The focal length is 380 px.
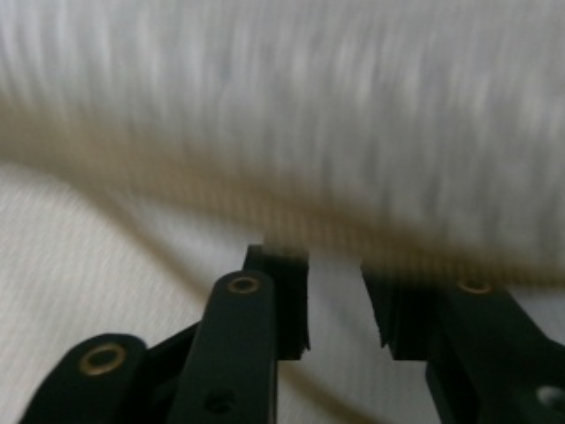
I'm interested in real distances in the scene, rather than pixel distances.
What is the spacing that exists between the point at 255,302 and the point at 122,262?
3.89 inches

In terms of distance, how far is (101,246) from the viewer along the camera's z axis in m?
0.147

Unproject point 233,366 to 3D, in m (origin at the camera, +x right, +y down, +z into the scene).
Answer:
(-0.007, 0.021, 0.052)

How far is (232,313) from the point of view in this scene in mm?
63

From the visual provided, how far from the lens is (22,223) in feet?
0.485

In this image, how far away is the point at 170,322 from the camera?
0.131 metres

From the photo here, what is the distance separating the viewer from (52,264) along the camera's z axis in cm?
14.5

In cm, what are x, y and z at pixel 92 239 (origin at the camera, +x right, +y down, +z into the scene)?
(-7.1, 1.0, 14.7)

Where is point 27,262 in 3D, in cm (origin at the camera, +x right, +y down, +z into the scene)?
(-9.3, 1.8, 14.4)

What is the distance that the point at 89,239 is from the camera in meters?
0.147

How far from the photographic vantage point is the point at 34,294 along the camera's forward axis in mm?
141

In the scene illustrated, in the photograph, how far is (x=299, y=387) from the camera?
0.126m

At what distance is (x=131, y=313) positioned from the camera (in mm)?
134

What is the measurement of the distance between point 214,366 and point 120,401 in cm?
1.3
